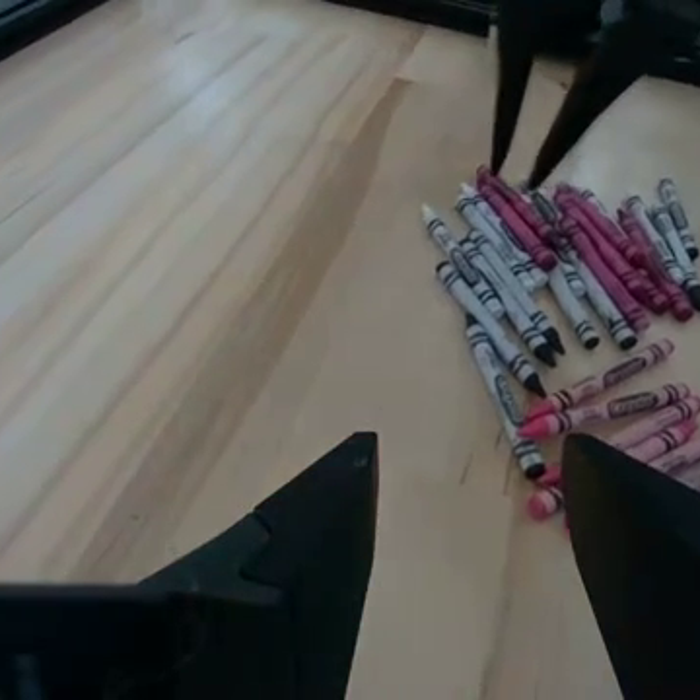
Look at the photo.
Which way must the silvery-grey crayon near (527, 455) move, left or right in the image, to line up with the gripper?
Left
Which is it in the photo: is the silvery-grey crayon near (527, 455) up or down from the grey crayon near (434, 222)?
Down
